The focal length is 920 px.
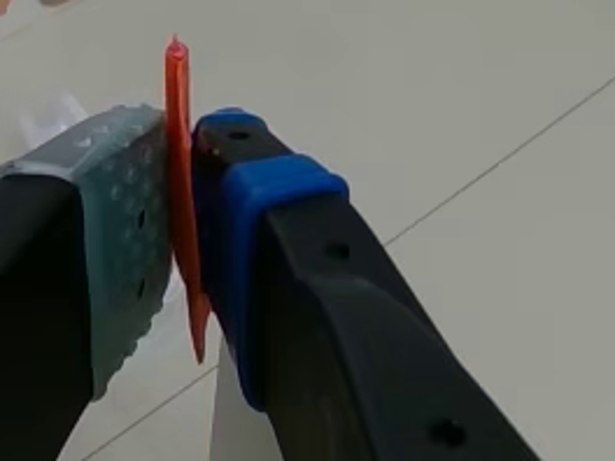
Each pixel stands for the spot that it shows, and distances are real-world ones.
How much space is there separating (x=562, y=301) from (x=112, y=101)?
276 mm

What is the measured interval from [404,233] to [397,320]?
1.382ft

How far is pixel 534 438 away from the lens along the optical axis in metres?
0.446

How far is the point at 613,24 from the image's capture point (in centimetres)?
58.7

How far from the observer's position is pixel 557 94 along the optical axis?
553 millimetres

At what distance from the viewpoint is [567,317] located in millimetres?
479

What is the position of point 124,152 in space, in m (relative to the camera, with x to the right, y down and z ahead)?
(-0.023, -0.010, 0.112)

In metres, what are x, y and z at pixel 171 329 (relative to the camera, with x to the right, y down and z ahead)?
(-0.068, 0.048, 0.460)

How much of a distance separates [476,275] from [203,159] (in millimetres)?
385

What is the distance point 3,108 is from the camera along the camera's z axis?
1.723 ft

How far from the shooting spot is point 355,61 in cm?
56.0

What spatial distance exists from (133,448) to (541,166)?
27.1 cm

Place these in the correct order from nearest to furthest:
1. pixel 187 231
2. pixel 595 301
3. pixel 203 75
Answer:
pixel 187 231 → pixel 595 301 → pixel 203 75

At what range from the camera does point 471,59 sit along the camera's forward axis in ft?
1.855

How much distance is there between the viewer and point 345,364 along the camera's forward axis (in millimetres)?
75

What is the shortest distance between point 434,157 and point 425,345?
0.455 m

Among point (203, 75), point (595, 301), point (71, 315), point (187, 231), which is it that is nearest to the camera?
point (71, 315)

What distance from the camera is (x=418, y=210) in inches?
19.94

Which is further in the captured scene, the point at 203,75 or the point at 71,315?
the point at 203,75

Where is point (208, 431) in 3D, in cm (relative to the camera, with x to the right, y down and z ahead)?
(-4.7, 9.3, 43.7)

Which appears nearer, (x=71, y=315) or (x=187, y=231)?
(x=71, y=315)

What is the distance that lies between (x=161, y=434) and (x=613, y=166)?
29.2cm
